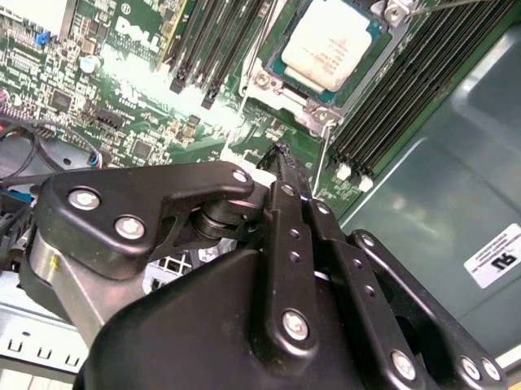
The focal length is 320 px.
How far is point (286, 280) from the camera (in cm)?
7.6
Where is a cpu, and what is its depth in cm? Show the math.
Location: (330, 45)
Endpoints: (298, 23), (358, 62)
Size in pixels = sqrt((358 - 298)**2 + (62 - 23)**2) = 72 px
Real size ~ 4.3 cm
Depth = focal length * real size / size in pixels = 320 * 4.3 / 72 = 19.1 cm
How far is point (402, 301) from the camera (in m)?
0.107
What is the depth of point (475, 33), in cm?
19.3
